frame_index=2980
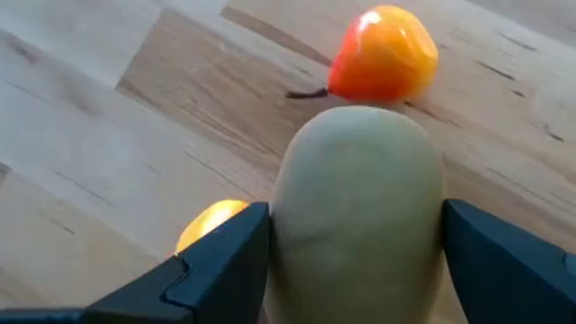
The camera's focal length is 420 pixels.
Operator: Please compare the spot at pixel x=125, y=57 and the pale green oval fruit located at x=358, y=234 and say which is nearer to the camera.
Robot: the pale green oval fruit located at x=358, y=234
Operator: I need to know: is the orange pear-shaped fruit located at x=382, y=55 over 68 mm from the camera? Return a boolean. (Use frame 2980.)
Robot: true
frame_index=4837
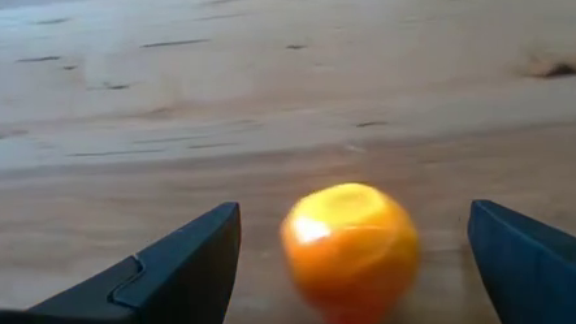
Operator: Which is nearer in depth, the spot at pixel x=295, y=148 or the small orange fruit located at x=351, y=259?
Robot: the small orange fruit located at x=351, y=259
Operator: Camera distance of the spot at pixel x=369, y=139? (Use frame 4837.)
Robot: 122 mm
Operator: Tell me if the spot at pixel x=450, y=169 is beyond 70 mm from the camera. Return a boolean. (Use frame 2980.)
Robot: true
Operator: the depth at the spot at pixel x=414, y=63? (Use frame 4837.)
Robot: 124 mm
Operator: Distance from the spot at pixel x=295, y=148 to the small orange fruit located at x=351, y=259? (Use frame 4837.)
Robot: 44 mm
